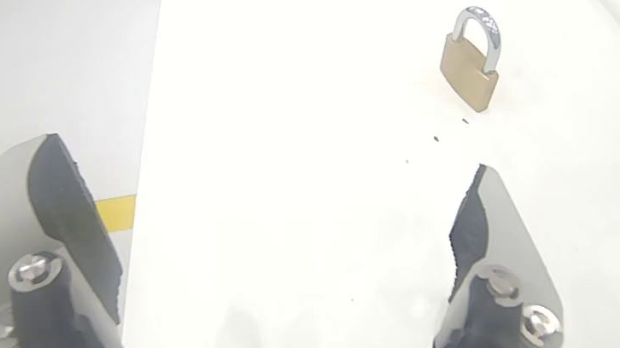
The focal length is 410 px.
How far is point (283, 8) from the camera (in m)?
0.360
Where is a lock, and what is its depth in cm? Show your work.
Position in the image: (472, 63)
Edge pixels: (462, 99), (482, 9)
Size in pixels = sqrt((482 - 462)^2 + (99 - 9)^2) = 92 px
Actual size ≈ 6.0 cm
Depth = focal length * actual size / size in pixels = 410 * 6.0 / 92 = 26.7 cm
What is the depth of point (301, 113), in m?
0.296
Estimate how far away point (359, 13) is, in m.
0.338
